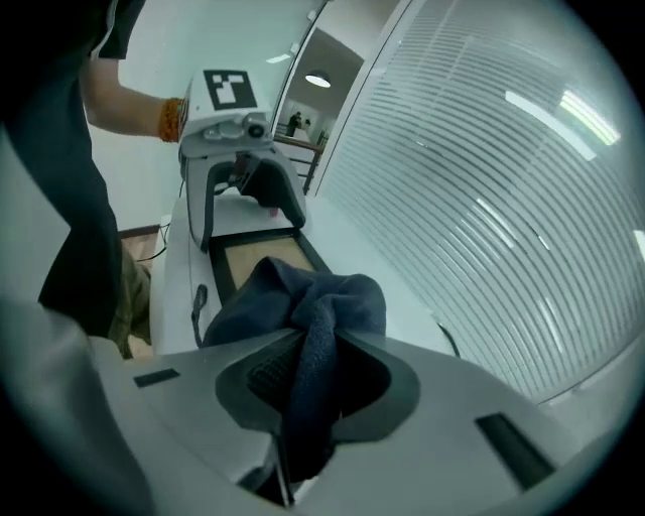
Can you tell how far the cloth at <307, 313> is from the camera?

~108 millimeters

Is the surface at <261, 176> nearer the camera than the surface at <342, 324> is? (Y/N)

N

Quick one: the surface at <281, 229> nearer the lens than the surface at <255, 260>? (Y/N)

N

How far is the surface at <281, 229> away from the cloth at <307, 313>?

~120 millimeters

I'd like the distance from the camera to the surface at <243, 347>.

~69 millimeters

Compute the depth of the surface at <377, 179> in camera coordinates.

~425 millimeters

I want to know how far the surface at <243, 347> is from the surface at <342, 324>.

~68 millimeters

